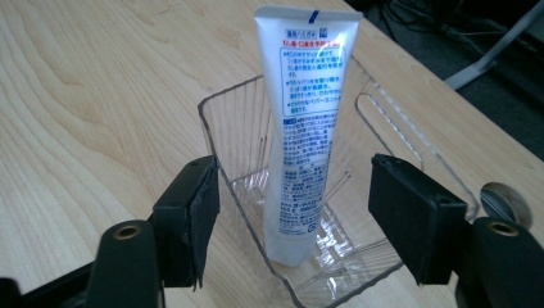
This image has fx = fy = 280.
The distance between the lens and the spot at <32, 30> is 29 centimetres.
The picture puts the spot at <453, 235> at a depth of 7 centimetres.
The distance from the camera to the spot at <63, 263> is 19 centimetres.
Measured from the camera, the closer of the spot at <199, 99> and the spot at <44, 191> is the spot at <44, 191>.
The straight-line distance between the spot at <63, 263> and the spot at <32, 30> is 25 centimetres.
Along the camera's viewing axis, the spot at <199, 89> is 28 centimetres out.
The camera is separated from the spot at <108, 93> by 26 centimetres.
